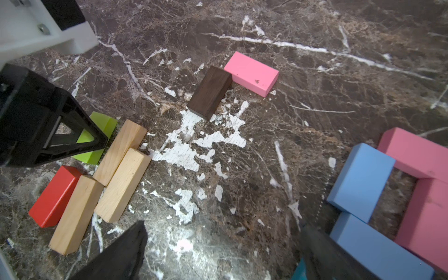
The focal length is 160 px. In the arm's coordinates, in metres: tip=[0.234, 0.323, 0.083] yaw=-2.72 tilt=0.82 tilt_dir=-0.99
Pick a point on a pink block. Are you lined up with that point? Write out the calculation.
Pink block: pixel (254, 75)
Where the gripper would land if it went straight down: (234, 218)
Gap right in the picture ~ 0.028 m
Gap up in the picture ~ 0.145 m
Picture right, in the arm's axes = (cos(yaw), sin(yaw)) = (cos(-2.72), sin(-2.72)) = (-0.912, -0.409)
Picture up, in the arm's axes = (-sin(yaw), cos(yaw)) = (0.409, -0.912)
Move = gap right * picture right + gap up * picture up = 0.028 * (-0.912, -0.409) + 0.145 * (0.409, -0.912) = (0.034, -0.144) m
New position = tip + move = (0.234, 0.323) + (0.034, -0.144) = (0.268, 0.179) m
Distance to move = sqrt(0.034**2 + (-0.144)**2) = 0.148 m
Lined up (within 0.02 m)? 0.148 >= 0.02, so no
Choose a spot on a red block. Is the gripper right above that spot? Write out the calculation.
Red block: pixel (49, 207)
Where the gripper would land if it went straight down: (234, 218)
Gap right in the picture ~ -0.216 m
Gap up in the picture ~ 0.006 m
Picture right, in the arm's axes = (cos(yaw), sin(yaw)) = (cos(-2.72), sin(-2.72)) = (-0.912, -0.409)
Picture up, in the arm's axes = (-sin(yaw), cos(yaw)) = (0.409, -0.912)
Move = gap right * picture right + gap up * picture up = -0.216 * (-0.912, -0.409) + 0.006 * (0.409, -0.912) = (0.199, 0.083) m
New position = tip + move = (0.234, 0.323) + (0.199, 0.083) = (0.433, 0.406) m
Distance to move = sqrt(0.199**2 + 0.083**2) = 0.216 m
Lined up (within 0.02 m)? 0.216 >= 0.02, so no
